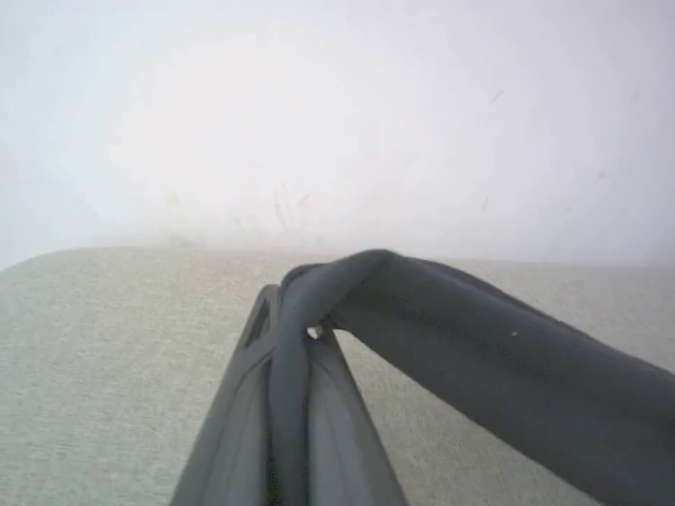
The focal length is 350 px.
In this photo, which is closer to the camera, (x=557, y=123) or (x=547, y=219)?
(x=557, y=123)

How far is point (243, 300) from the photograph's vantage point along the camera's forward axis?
0.306 meters

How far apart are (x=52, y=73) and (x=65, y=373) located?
0.350 m

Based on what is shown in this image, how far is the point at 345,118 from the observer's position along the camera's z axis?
39.0cm

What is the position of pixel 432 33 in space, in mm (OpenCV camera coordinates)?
(92, -213, 341)

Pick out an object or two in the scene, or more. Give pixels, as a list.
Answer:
- dark cloth (484, 365)

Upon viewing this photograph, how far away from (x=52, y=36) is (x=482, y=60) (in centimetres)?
45.8

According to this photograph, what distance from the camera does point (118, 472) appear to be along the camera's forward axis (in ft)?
0.584

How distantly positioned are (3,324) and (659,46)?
0.660m

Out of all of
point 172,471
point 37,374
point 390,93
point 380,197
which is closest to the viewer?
point 172,471

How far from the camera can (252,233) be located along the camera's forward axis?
1.597ft

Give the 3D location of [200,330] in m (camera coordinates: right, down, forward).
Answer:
(-0.109, 0.062, 0.271)

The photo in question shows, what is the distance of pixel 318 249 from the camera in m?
0.498

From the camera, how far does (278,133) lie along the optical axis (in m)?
0.402

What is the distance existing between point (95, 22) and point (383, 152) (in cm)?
34.3

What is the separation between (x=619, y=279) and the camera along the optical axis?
0.381 meters

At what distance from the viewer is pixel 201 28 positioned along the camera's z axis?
33.6cm
